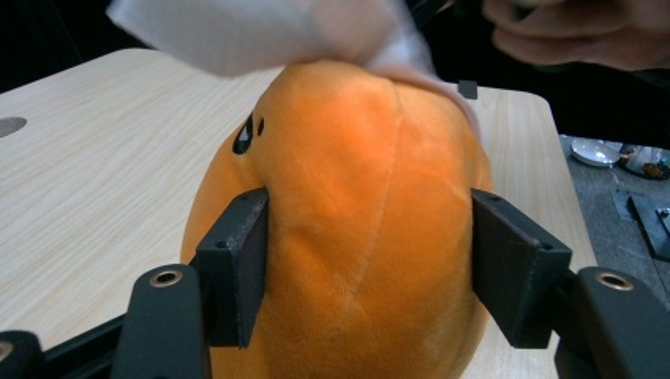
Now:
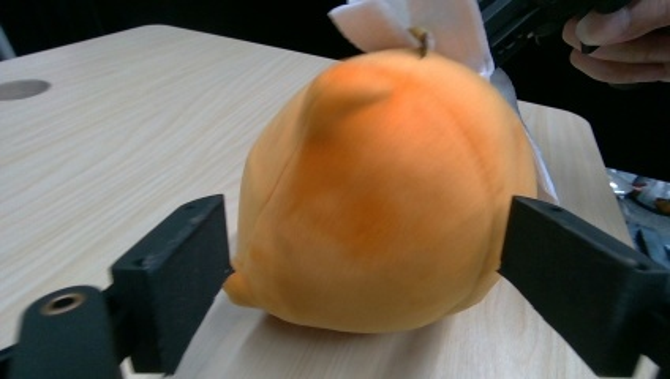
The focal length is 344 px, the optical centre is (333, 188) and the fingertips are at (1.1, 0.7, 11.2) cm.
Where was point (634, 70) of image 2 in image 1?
[565, 46]
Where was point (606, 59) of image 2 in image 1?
[535, 34]
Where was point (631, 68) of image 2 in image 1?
[561, 44]
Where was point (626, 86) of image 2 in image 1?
[556, 69]
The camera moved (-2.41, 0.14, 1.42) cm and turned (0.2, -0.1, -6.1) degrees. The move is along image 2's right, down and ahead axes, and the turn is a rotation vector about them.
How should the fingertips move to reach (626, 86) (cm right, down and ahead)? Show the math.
Same point in image 1: (556, 69)
Lens distortion: small
With the camera's turn undone = (556, 69) rotated by (-0.2, 0.1, 6.1) degrees = (568, 95)
Parallax in x = 568 - 626 = -58 px
Pixels from centre = 568 - 333 = 235 px
Depth = (focal length * move right - pixels from centre * move ahead) / parallax = (344 * (-2.41) - 235 * 1.42) / (-58) = (-829.04 - 333.7) / (-58) = -1162.74 / (-58) = 20.0 cm
Right of the camera ~ 17.3 cm
Down from the camera ~ -6.1 cm
Offset = (right, down, depth) - fingertips = (17.3, -6.1, 20.0) - (1.1, 0.7, 11.2) = (16.2, -6.8, 8.8) cm
Is that point where the fingertips would close? no
